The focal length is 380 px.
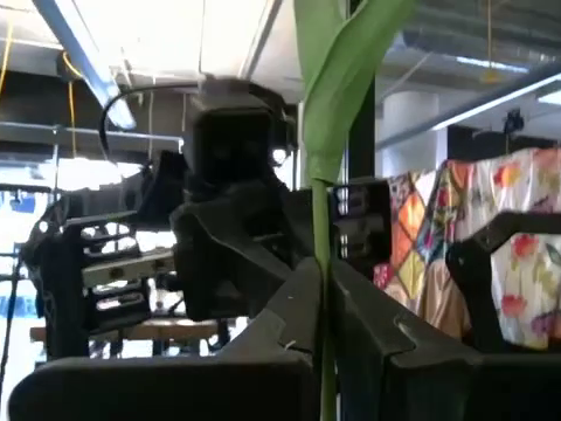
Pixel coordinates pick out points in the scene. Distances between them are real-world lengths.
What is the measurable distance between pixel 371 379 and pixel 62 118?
4876mm

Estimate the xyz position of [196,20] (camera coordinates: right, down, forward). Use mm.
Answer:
(-747, -1701, 3409)

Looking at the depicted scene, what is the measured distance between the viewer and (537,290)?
75.82 inches

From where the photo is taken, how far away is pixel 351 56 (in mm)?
106

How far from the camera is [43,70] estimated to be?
407.8 cm

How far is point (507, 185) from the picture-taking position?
6.964 ft

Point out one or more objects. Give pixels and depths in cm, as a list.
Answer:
- green stem (321, 227): 10.7 cm
- long leaf (351, 59): 10.6 cm

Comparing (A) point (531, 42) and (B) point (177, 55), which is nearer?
(A) point (531, 42)

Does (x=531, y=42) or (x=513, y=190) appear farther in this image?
(x=531, y=42)

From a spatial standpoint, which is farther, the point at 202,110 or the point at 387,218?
the point at 387,218

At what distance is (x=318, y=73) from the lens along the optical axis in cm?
10.9

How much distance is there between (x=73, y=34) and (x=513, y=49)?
326.0 cm

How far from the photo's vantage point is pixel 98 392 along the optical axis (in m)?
0.036

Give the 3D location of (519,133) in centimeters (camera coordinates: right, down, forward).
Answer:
(342.7, -109.7, 530.7)

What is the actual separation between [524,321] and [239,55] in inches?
134.39

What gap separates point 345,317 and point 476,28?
11.920 feet

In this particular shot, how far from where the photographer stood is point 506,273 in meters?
2.094

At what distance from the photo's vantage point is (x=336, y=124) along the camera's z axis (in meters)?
0.110
